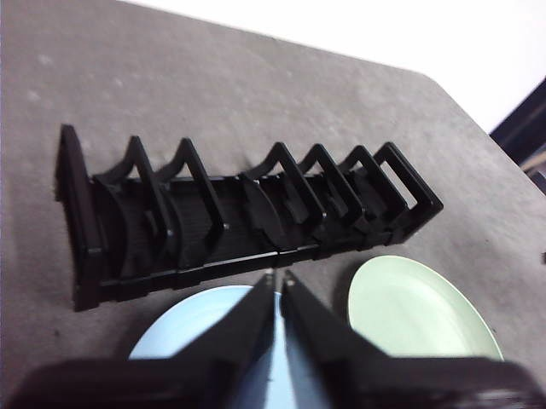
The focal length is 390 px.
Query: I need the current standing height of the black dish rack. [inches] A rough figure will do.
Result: 3
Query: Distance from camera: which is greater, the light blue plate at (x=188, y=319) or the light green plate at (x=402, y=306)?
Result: light green plate
